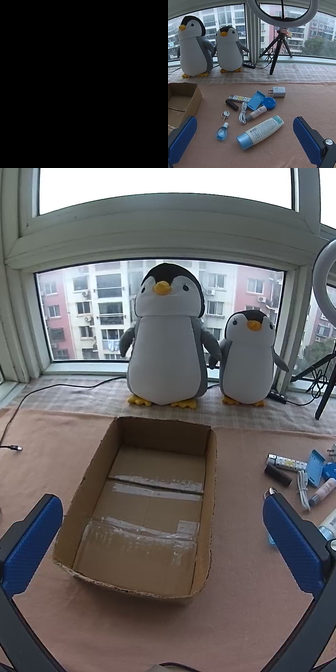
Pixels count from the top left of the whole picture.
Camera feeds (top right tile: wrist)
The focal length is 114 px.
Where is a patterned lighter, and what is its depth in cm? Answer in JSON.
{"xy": [239, 97], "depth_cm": 40.4}
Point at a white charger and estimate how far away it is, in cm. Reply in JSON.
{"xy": [277, 91], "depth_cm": 39.9}
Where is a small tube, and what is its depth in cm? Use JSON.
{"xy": [256, 113], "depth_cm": 34.1}
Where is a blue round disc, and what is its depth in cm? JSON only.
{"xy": [268, 102], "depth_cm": 37.5}
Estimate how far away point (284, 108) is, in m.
0.37
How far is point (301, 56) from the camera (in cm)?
60.7
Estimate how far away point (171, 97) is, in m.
0.42
